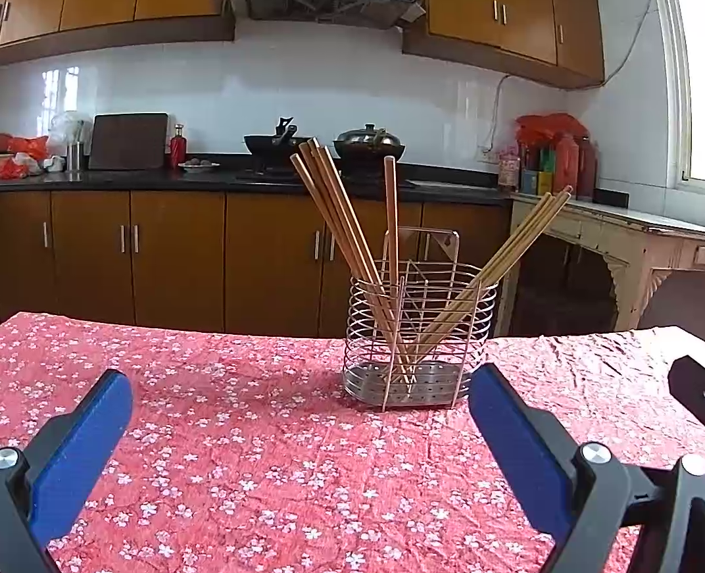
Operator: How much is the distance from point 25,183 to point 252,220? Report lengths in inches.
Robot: They're about 40 in apart.
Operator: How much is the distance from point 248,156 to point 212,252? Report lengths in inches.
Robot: They're about 27 in apart.
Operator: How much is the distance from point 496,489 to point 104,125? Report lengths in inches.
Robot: They're about 85 in apart.
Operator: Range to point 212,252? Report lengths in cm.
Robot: Roughly 147 cm.
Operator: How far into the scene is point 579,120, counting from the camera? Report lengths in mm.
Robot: Close to 2043 mm.
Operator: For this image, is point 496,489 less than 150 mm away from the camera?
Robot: No
